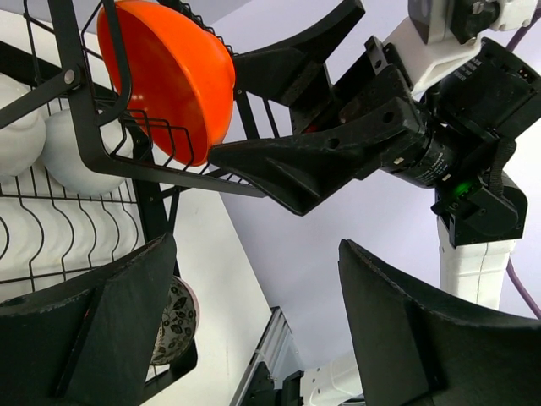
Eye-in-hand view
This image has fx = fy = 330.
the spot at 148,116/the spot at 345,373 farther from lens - The spot at 345,373
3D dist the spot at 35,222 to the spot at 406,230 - 70.1 cm
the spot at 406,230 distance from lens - 76.1 cm
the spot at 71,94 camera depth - 19.1 cm
